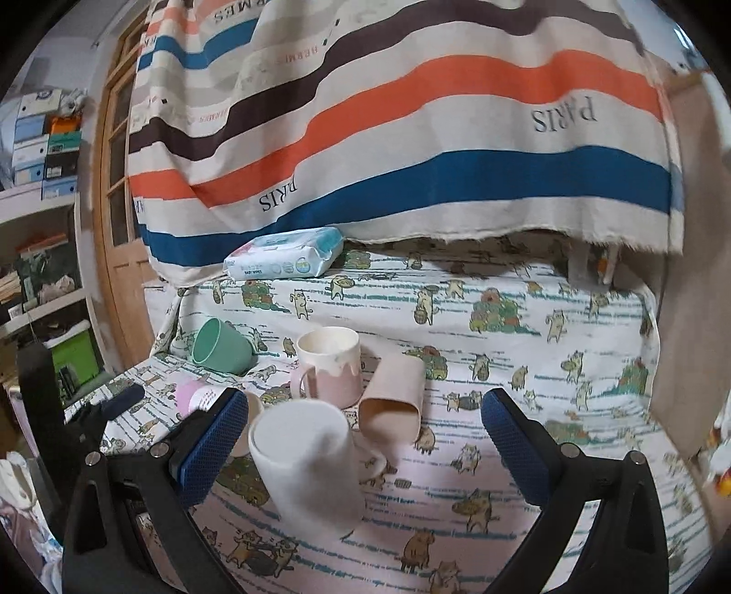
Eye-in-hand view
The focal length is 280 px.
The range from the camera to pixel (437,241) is 0.505 meters.
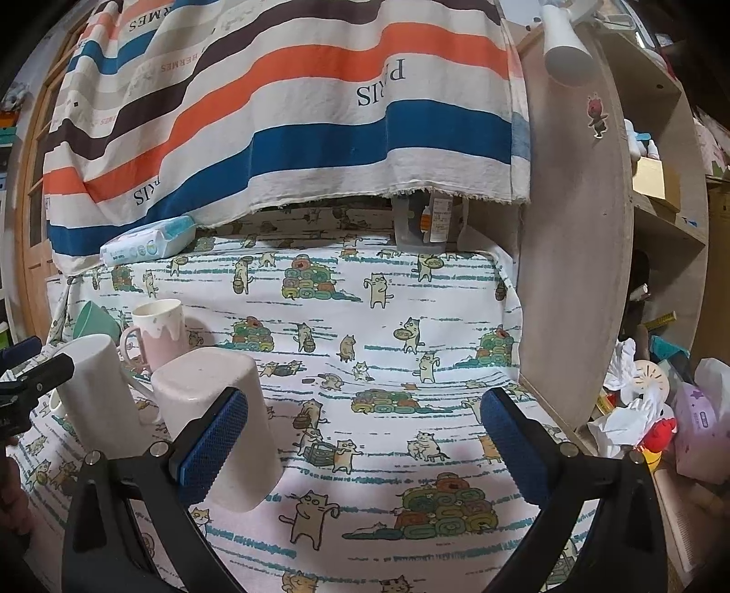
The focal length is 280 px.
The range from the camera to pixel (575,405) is 0.226 meters.
